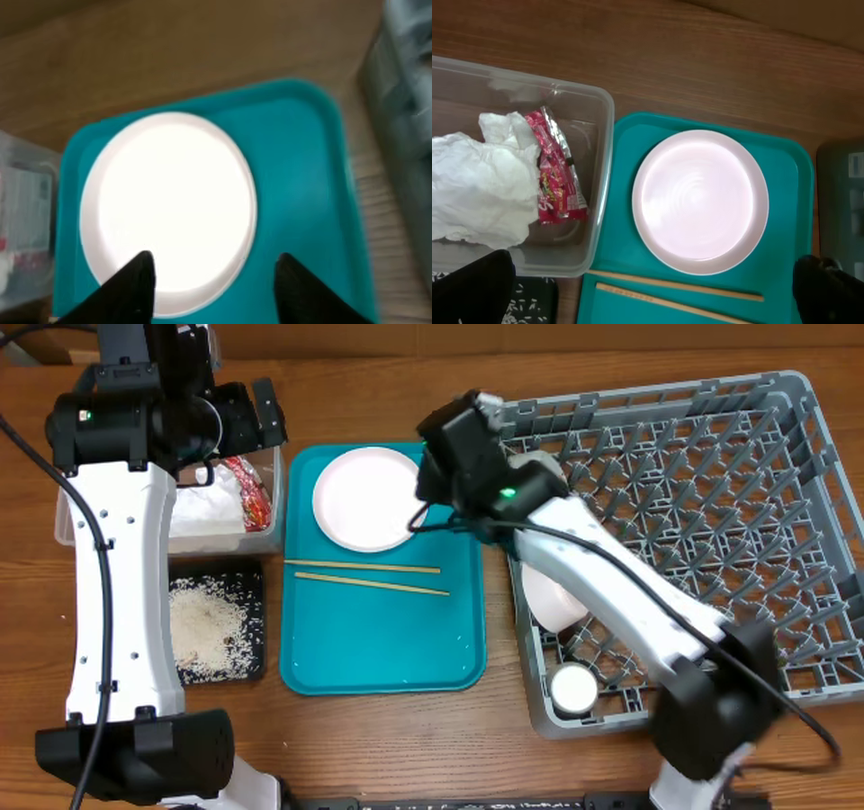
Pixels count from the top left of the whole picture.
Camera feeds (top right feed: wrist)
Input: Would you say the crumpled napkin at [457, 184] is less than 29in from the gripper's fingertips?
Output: Yep.
